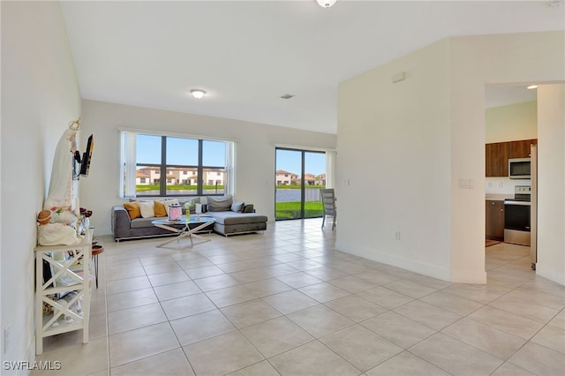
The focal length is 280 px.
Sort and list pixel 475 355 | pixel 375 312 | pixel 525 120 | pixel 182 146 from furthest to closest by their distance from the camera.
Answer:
pixel 182 146 → pixel 525 120 → pixel 375 312 → pixel 475 355

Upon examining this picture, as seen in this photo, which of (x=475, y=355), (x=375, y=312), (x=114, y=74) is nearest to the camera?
(x=475, y=355)

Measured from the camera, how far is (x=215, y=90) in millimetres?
5137

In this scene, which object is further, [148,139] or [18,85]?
[148,139]

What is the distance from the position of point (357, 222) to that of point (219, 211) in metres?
3.75

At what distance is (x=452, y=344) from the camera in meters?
2.00

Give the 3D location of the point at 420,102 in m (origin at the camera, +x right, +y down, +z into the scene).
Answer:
(1.77, -1.09, 3.52)

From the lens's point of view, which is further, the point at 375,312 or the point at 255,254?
the point at 255,254

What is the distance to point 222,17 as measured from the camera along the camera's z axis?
2.86 metres

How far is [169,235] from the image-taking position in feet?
19.0

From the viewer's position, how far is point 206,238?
5.56 m

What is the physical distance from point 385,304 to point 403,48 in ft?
10.0

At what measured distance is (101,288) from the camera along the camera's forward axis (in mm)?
3008

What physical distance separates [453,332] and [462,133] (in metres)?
2.17

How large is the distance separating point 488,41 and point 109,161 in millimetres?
6799

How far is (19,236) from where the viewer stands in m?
1.55

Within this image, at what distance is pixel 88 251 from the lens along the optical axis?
2072 millimetres

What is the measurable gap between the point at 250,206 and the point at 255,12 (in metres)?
4.70

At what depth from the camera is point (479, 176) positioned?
10.4ft

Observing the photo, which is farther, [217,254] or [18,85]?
[217,254]

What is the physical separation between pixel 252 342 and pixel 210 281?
1.38 metres

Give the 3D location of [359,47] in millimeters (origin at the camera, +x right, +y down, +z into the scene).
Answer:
(969, -1766, 3457)

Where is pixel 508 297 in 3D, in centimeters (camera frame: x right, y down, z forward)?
(233, 112, 284)
